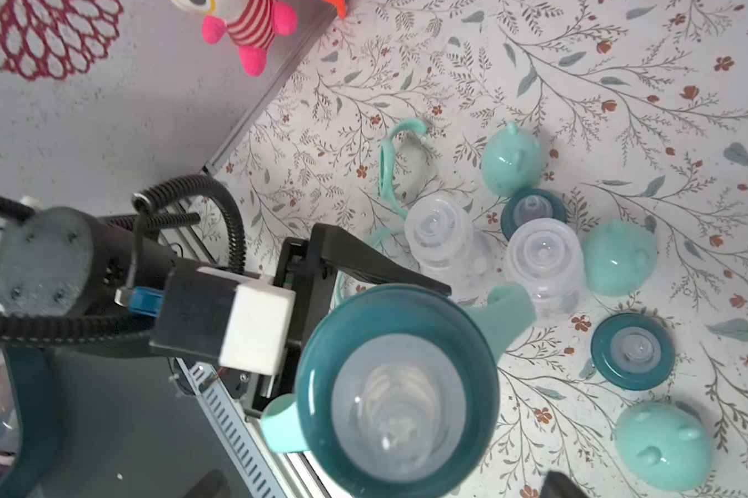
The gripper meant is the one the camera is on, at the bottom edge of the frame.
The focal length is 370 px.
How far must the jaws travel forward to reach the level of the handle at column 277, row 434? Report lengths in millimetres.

Moving straight along its axis, the tool tip reaches the level of the handle at column 277, row 434 after 55 mm.

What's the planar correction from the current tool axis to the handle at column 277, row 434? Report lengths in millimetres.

Aligning the claw with the handle at column 277, row 434 in the end effector's frame takes 48 mm to the left and 39 mm down.

